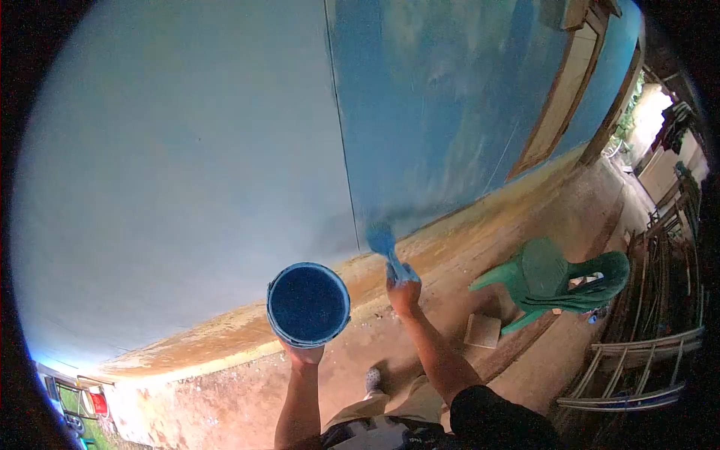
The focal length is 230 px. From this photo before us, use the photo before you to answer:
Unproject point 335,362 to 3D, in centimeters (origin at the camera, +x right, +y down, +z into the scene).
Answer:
(-17.5, 79.6, 123.6)

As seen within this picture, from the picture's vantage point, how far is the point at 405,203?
0.612m

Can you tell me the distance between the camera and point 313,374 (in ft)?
1.452

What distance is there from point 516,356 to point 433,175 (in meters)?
1.540

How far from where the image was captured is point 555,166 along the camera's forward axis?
1095 mm

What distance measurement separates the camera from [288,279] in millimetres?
398

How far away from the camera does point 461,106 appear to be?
39.0 cm

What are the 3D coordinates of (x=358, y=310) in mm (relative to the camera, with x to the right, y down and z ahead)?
(-37, 484, 1361)

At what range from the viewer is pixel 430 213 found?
734 millimetres

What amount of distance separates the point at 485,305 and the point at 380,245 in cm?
121.3

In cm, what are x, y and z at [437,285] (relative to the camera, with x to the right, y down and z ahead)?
(49.5, 36.1, 148.3)

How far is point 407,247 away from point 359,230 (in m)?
0.351

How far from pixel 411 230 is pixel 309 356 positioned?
506 mm

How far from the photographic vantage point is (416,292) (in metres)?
0.521

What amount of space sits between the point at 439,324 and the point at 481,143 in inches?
47.79

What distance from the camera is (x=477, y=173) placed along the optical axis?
0.660 m

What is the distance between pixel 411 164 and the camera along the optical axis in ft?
1.633
